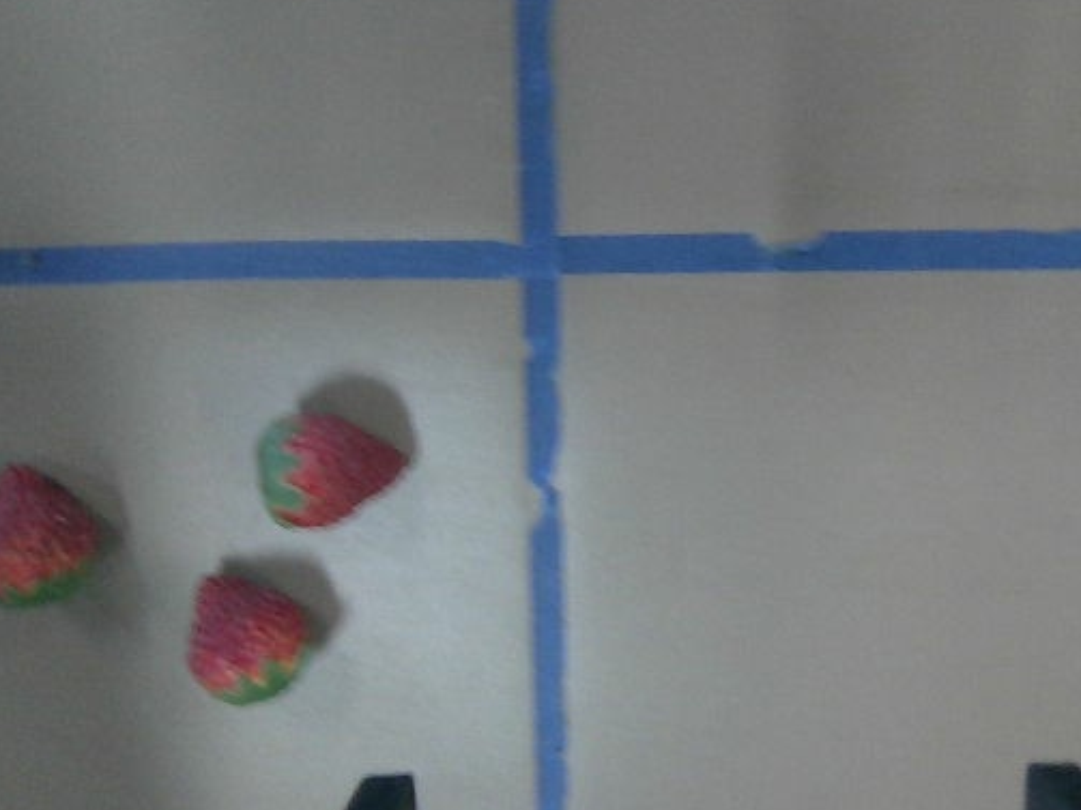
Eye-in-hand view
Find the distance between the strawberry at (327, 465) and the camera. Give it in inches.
9.8in
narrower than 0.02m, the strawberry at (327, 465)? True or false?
False
